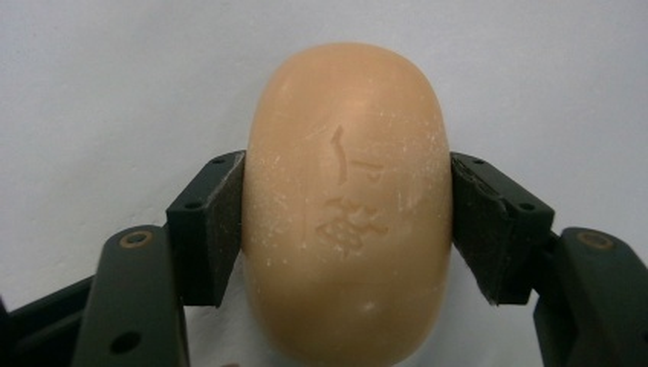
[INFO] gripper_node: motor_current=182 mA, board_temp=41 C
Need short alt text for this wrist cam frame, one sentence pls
A smooth, tan oval object with engraved characters sits between two black gripper fingers over a pale surface.
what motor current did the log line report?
182 mA
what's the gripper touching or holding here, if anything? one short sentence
Its two fingers are against the sides of a tan, soap-like oval with engraved marks.
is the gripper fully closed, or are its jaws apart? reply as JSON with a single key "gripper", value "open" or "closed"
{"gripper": "open"}
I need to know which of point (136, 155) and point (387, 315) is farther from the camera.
point (136, 155)
